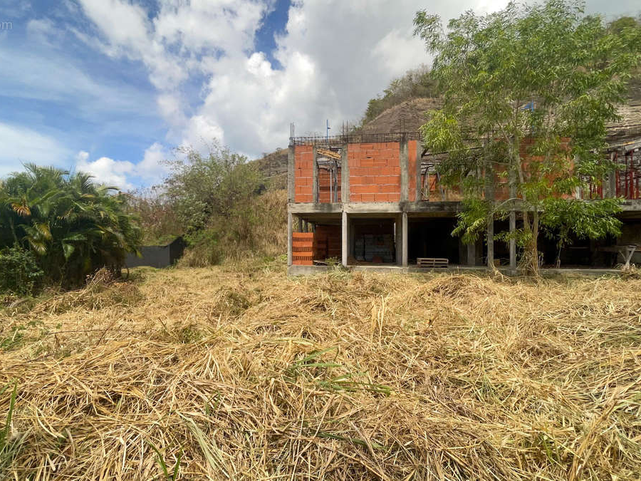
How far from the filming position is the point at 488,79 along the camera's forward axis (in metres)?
8.78

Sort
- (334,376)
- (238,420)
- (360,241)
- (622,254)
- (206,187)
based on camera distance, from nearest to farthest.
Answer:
(238,420) → (334,376) → (622,254) → (360,241) → (206,187)

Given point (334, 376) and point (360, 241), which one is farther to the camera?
point (360, 241)

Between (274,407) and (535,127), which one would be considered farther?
(535,127)

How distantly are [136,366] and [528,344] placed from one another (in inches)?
158

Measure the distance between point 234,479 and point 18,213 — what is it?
10.8 m

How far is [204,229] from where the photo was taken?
21.3m

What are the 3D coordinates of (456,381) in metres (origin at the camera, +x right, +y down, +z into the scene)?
(1.23, 1.28, 3.24)

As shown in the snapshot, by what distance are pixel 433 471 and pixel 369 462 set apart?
0.38 meters

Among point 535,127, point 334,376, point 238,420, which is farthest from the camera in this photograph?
point 535,127

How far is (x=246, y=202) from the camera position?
21.6 meters

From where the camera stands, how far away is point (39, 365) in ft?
10.1

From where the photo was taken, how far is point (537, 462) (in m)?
2.28

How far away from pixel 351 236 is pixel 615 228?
32.4 feet

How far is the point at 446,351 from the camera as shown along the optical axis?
148 inches

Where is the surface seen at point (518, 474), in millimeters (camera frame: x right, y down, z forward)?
(1177, 1396, 2138)

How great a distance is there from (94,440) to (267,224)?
19.4m

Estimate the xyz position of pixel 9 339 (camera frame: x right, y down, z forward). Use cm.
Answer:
(-391, 124, 439)

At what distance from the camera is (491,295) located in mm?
6295

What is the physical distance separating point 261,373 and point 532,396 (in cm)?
224

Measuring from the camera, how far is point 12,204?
9262mm

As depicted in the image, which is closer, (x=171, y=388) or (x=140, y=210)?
(x=171, y=388)

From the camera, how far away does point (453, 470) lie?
2.15 m
